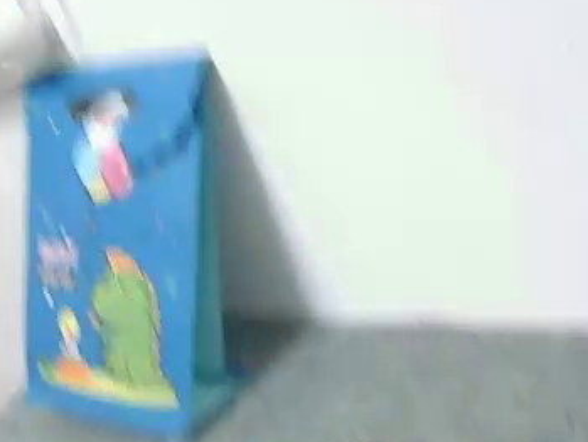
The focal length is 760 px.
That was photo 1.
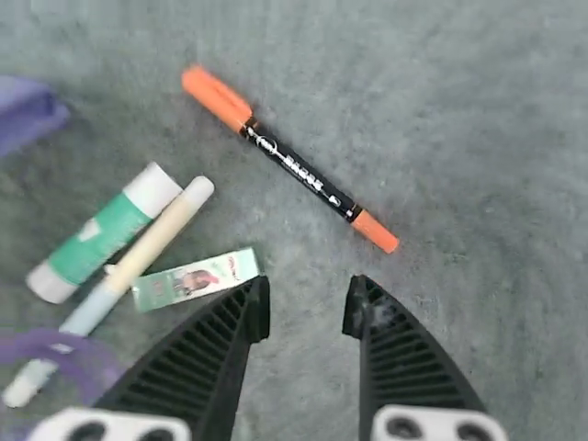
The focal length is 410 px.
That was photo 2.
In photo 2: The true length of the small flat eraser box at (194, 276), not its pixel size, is 2 in.
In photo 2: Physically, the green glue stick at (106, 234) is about 3 in in length.
